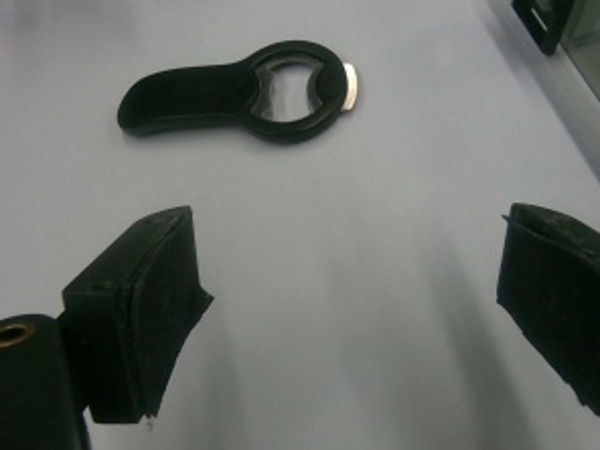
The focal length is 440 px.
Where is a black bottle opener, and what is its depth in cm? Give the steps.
Position in the image: (205, 96)
Edge pixels: (128, 91), (355, 91)
Apparent size = 355 − 128 = 227 px
True size ≈ 9.4 cm
Distance from the camera = focal length × true size / apparent size = 440 × 9.4 / 227 = 18.2 cm
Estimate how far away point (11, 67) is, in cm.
22.3
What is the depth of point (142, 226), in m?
0.088
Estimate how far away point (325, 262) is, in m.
0.146
